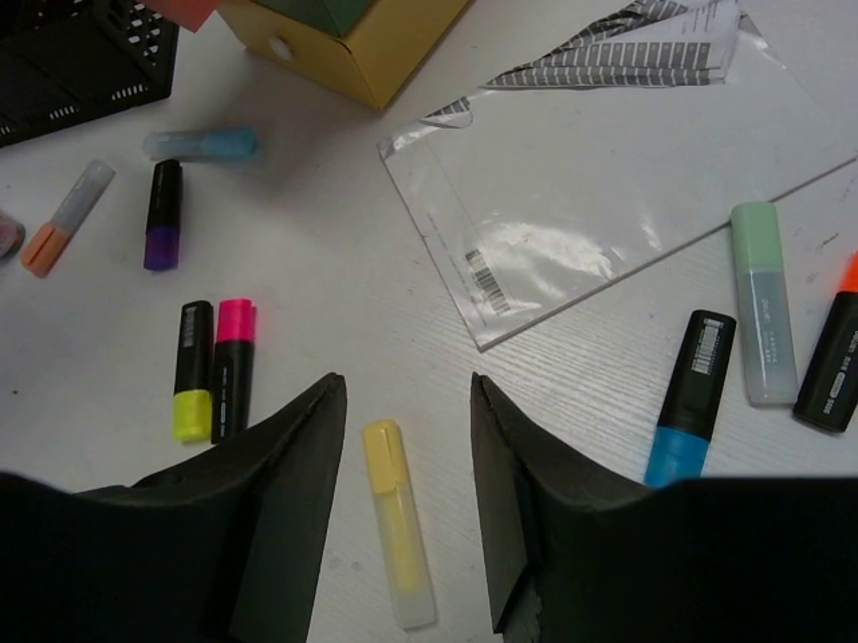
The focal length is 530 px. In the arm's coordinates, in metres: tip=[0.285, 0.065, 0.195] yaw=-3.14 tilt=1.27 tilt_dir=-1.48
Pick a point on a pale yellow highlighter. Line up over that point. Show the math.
Pale yellow highlighter: at (404, 552)
Where the gripper would land: (499, 463)
Gap right in the image ~ -0.055 m
Gap up in the image ~ -0.051 m
Image right, in the arm's axes = (cos(yaw), sin(yaw)) = (cos(-3.14), sin(-3.14)) = (-1.000, -0.002)
Image up, in the arm's axes = (-sin(yaw), cos(yaw)) = (0.002, -1.000)
Move = gap right * image right + gap up * image up = -0.055 * (-1.000, -0.002) + (-0.051) * (0.002, -1.000) = (0.055, 0.051) m
Goal = tip + move = (0.285, 0.065) + (0.055, 0.051) = (0.340, 0.116) m
Length of the move = sqrt(0.055**2 + 0.051**2) = 0.075 m
Lined up before the move (within 0.02 m)? 0.075 >= 0.02, so no
